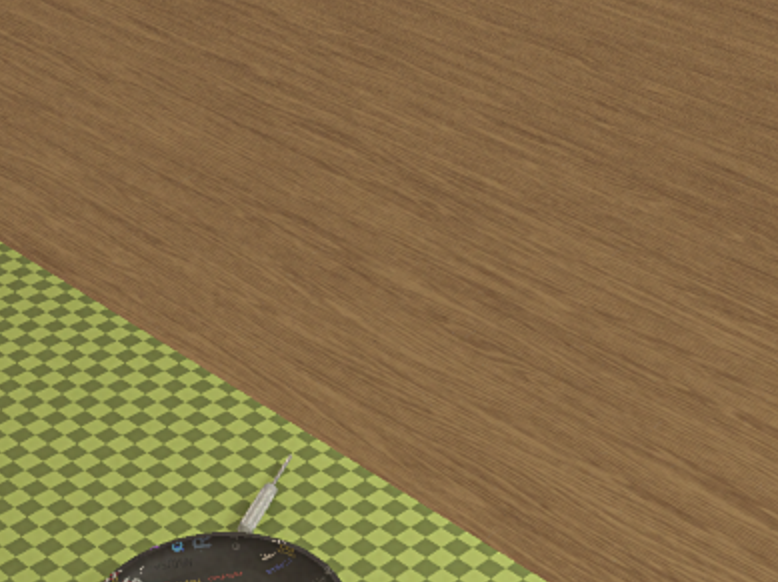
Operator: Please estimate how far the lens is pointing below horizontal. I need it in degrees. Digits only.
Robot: 31
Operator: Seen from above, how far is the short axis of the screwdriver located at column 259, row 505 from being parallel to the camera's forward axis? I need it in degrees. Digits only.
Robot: 72
